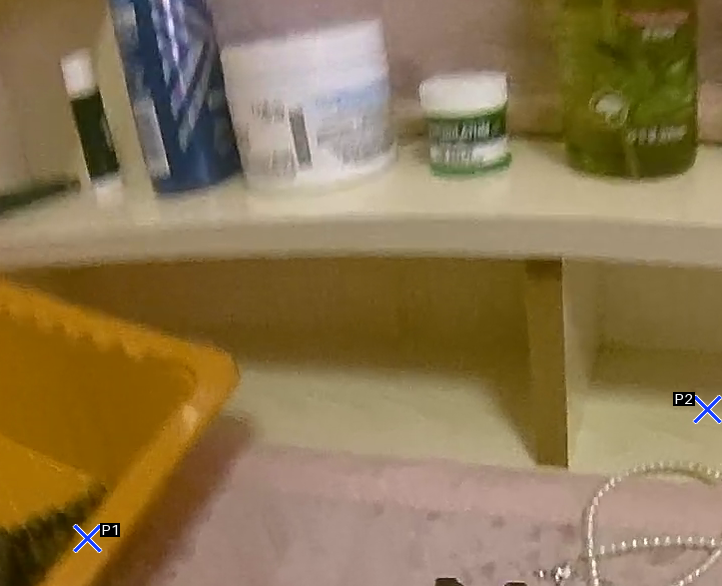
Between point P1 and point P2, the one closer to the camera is point P1.
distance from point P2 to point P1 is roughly 234 mm
